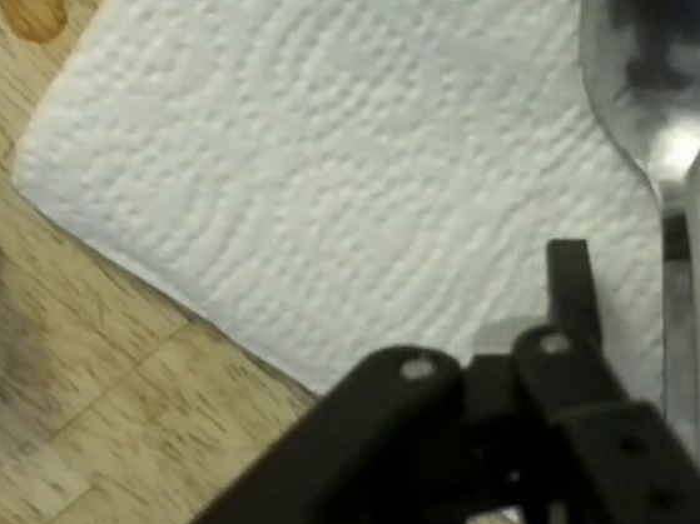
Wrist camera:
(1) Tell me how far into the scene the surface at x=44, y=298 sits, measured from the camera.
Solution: ~0.202 metres.
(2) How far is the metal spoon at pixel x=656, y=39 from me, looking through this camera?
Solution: ~0.149 metres.
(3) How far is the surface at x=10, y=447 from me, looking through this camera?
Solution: ~0.213 metres.
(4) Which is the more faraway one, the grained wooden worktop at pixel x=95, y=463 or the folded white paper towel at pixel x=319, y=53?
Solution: The grained wooden worktop.
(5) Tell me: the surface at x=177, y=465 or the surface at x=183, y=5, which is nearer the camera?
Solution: The surface at x=183, y=5.
